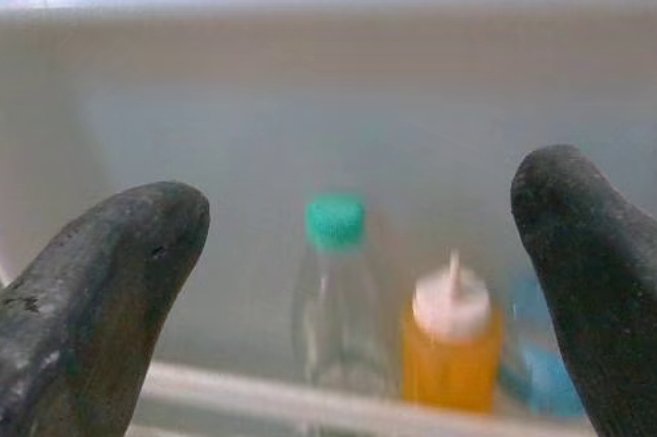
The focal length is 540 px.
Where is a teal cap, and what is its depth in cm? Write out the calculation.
Location: (333, 215)
Edges: (306, 221), (363, 221)
Span in the image = 363 - 306 = 57 px
Actual span: about 2.7 cm
Distance = focal length * actual span / span in the image = 540 * 2.7 / 57 = 25.6 cm
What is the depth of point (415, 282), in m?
0.267
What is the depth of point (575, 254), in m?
0.081
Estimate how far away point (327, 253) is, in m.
0.249
